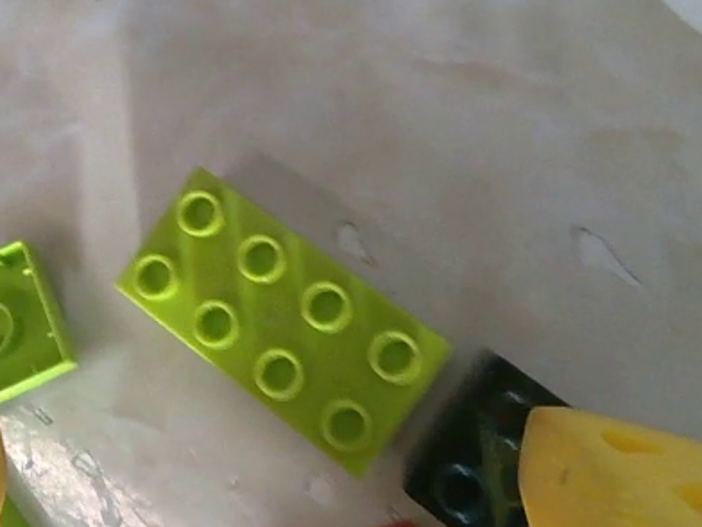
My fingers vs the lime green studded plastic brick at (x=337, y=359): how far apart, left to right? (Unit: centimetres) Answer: Right by 1.5 cm.
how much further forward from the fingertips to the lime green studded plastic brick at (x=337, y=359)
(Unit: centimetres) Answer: Around 3.9 cm.
